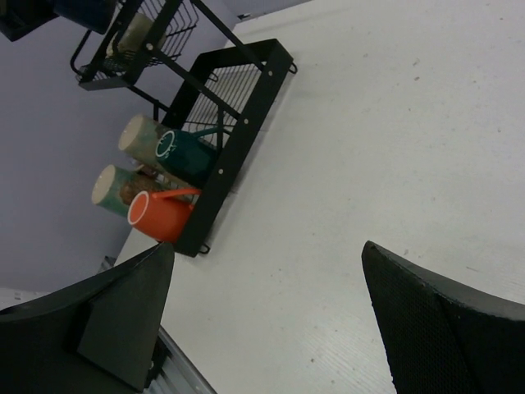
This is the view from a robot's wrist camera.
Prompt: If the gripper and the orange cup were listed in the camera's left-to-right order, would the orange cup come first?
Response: yes

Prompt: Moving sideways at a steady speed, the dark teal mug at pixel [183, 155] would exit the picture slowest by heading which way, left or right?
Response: right

